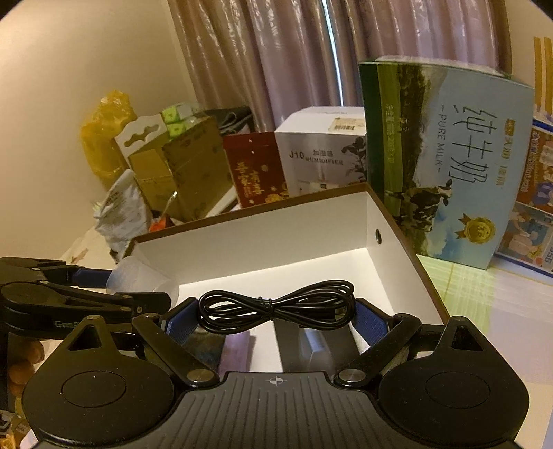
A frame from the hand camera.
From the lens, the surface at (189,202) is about 108 centimeters away.
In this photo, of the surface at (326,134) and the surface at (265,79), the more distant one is the surface at (265,79).
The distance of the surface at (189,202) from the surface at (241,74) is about 81 centimeters.
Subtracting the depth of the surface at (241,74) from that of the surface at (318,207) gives -91 centimeters.
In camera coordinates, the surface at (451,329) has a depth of 7 centimeters.
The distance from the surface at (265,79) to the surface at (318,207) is 121 centimeters.
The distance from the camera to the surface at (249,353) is 30 centimeters.
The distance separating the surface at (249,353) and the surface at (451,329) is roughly 27 centimeters.
